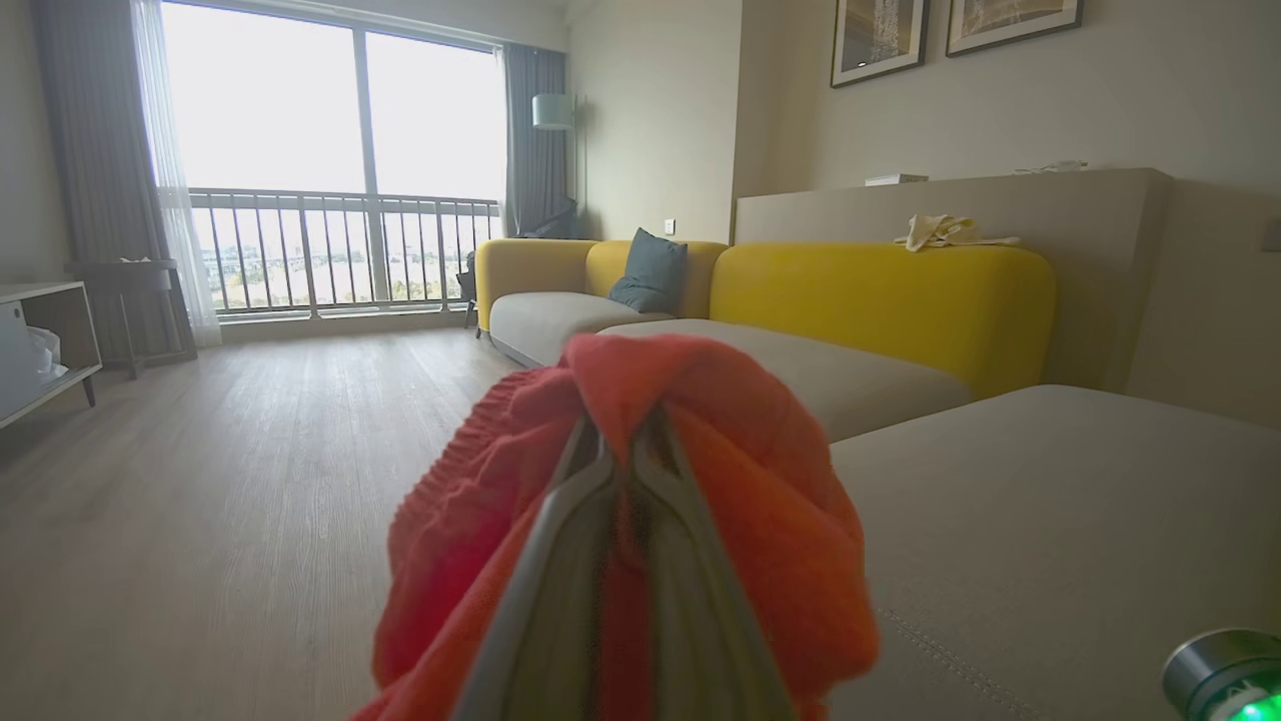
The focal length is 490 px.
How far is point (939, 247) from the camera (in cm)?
134.9
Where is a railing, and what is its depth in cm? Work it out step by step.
Position in the image: (308, 251)
Edge pixels: (344, 308), (345, 194)
Span in pixels = sqrt((345 - 344)^2 + (308 - 194)^2) = 114 px
Physical span: about 72.2 cm
Depth = focal length * physical span / span in pixels = 490 * 72.2 / 114 = 310.3 cm
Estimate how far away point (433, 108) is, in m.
3.257
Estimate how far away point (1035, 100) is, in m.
1.514
